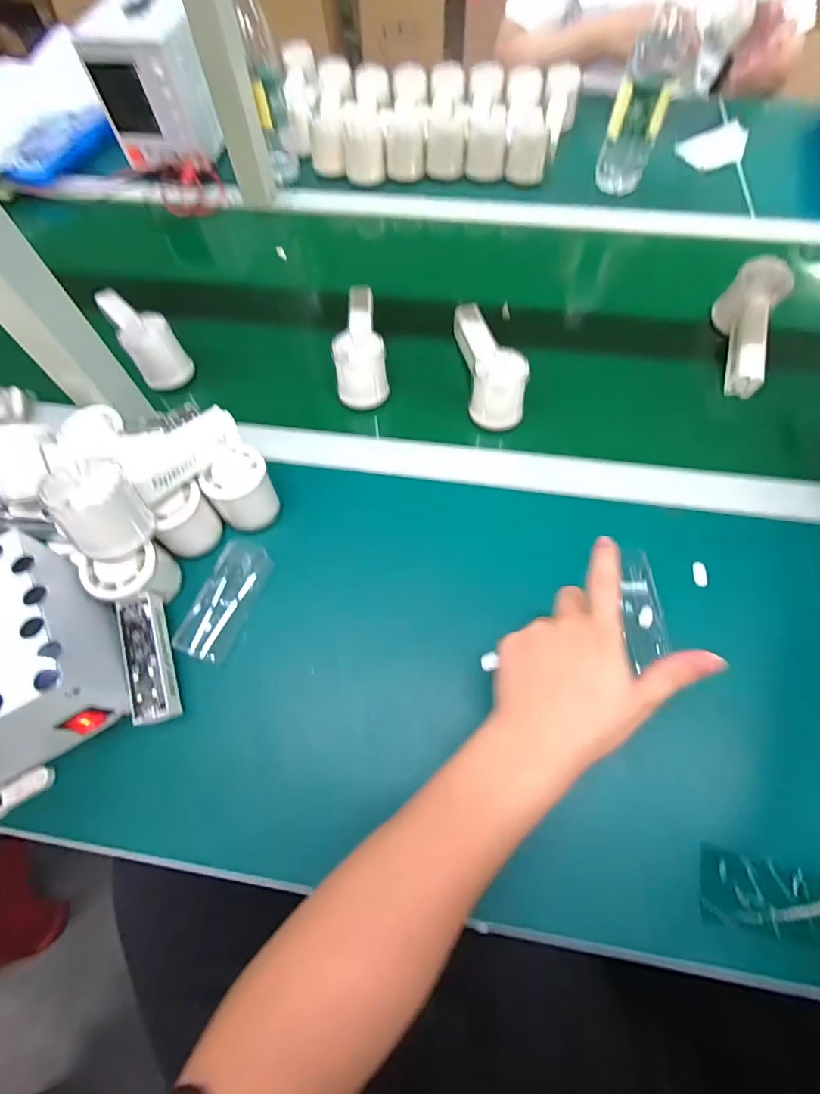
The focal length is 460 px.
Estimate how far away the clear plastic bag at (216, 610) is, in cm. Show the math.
Edge pixels: (257, 544), (193, 658)
Real size ≈ 11.4 cm
Size in the image = √((257 − 193)² + (658 − 544)²) = 131 px
Distance = focal length × real size ÷ size in the image = 460 × 11.4 ÷ 131 = 40.0 cm
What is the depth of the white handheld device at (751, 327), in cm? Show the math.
Edge pixels: (768, 256), (724, 396)
Real size ≈ 16.4 cm
Size in the image = √((768 − 724)² + (396 − 256)²) = 147 px
Distance = focal length × real size ÷ size in the image = 460 × 16.4 ÷ 147 = 51.3 cm
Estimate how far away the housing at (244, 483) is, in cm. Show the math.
Edge pixels: (216, 452), (270, 526)
Real size ≈ 8.2 cm
Size in the image = √((270 − 216)² + (526 − 452)²) = 92 px
Distance = focal length × real size ÷ size in the image = 460 × 8.2 ÷ 92 = 41.0 cm
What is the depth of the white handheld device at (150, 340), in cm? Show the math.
Edge pixels: (110, 288), (177, 390)
Real size ≈ 14.1 cm
Size in the image = √((177 − 110)² + (390 − 288)²) = 122 px
Distance = focal length × real size ÷ size in the image = 460 × 14.1 ÷ 122 = 53.2 cm
